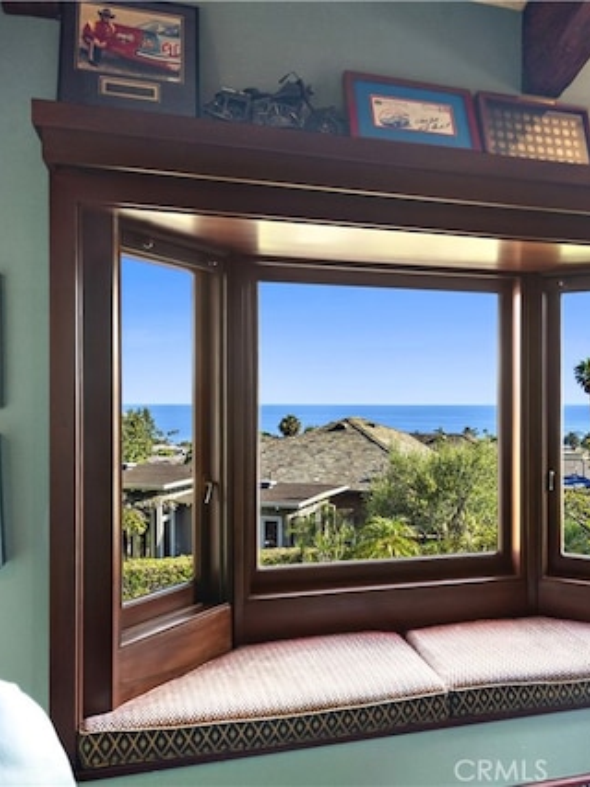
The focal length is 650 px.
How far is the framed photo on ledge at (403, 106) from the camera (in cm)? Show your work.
Opposite edges: (345, 103), (475, 118)
Actual span ≈ 37.6 cm
Span in the image = sqrt((475 - 345)^2 + (118 - 103)^2) = 131 px
Distance = focal length * actual span / span in the image = 650 * 37.6 / 131 = 186.6 cm
